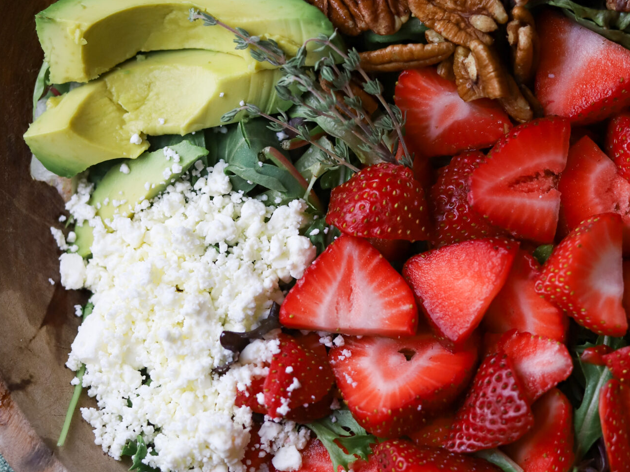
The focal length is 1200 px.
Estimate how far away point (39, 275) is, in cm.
38.2
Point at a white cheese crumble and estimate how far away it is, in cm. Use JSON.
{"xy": [184, 322], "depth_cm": 35.4}
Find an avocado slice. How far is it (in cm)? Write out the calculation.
Position in the image: (167, 21)
Edge pixels: (37, 32), (323, 14)
Span in pixels = sqrt((323 - 37)^2 + (32 - 14)^2) = 287 px
Physical span ≈ 8.7 cm
Distance = focal length * physical span / span in pixels = 1200 * 8.7 / 287 = 36.4 cm
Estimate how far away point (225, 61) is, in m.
0.37
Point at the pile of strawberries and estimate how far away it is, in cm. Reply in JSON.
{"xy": [515, 300], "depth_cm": 36.0}
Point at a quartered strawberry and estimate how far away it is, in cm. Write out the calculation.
Position in the image: (399, 380)
Edge pixels: (339, 386), (473, 369)
Span in pixels = sqrt((473 - 339)^2 + (386 - 369)^2) = 135 px
Physical span ≈ 4.0 cm
Distance = focal length * physical span / span in pixels = 1200 * 4.0 / 135 = 35.6 cm
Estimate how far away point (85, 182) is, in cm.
38.2
